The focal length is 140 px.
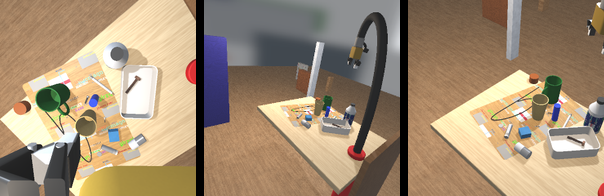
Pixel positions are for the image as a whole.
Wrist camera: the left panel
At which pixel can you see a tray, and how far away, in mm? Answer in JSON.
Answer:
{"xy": [139, 92], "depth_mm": 483}

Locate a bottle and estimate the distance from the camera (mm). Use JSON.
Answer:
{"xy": [115, 55], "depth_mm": 313}

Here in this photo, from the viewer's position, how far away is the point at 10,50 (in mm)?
1237

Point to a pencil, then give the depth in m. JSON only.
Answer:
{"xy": [101, 85], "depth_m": 0.481}

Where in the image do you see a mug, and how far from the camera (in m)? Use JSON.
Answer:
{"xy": [51, 98], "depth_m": 0.501}

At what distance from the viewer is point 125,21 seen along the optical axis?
44.1 cm

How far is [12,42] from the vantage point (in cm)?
122.2

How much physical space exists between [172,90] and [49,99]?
1.423 ft

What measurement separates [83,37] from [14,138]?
1.193 m

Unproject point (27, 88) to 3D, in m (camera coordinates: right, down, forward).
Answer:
(-0.252, -0.034, 0.511)

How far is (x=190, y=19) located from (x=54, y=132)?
2.020ft

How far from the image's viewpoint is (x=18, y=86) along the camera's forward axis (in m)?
1.301

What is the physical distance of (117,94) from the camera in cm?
49.3

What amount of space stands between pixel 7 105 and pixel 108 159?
1211 millimetres

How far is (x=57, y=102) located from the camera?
50.8 centimetres

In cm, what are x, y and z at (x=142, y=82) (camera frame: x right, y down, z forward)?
(15.8, -5.4, 47.5)

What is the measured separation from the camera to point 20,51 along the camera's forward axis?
4.044ft

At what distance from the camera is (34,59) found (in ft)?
4.064

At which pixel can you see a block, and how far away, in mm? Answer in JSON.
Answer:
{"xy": [113, 135], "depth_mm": 502}

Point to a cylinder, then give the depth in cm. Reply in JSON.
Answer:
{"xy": [93, 100], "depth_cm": 42.1}
